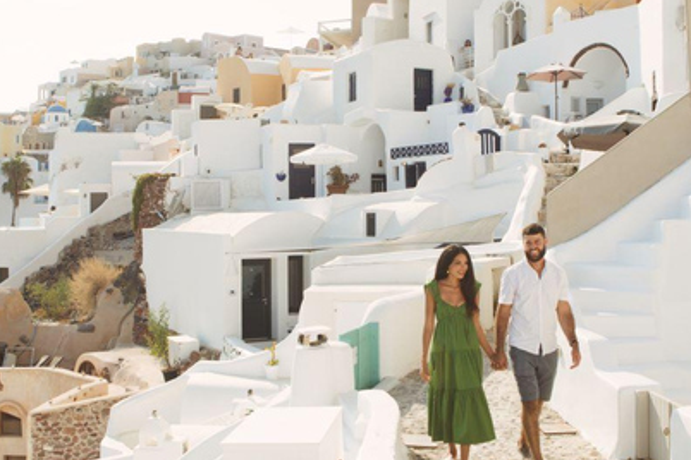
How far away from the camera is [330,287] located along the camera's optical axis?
14.1 metres

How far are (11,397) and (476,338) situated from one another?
1619 cm

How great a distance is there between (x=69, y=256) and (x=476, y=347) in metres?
27.5

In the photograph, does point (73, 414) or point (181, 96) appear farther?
point (181, 96)

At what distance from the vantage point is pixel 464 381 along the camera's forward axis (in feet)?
17.9

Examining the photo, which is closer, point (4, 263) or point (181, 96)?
point (4, 263)

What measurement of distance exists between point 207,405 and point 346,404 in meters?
8.78

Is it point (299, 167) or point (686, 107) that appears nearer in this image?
point (686, 107)

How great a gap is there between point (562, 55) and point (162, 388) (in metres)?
16.1

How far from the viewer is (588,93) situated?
25033mm

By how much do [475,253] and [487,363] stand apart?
4.13 metres

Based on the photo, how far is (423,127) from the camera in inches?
1009

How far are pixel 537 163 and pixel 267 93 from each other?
26.8 m

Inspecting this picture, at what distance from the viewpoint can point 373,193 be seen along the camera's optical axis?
82.1 ft

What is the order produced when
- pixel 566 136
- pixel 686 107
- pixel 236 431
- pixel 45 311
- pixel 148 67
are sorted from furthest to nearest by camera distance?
1. pixel 148 67
2. pixel 45 311
3. pixel 566 136
4. pixel 686 107
5. pixel 236 431

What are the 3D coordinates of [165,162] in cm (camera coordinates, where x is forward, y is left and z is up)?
(3242, 683, 259)

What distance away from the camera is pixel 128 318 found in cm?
2462

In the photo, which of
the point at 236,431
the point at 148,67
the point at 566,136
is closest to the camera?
the point at 236,431

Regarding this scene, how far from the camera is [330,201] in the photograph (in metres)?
22.9

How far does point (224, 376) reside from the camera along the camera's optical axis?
52.3ft

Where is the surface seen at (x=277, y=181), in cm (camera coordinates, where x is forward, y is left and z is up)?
(2679, 213, 155)

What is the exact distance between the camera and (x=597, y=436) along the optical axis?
21.1ft

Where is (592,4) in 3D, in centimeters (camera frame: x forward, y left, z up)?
(2901, -838, 770)
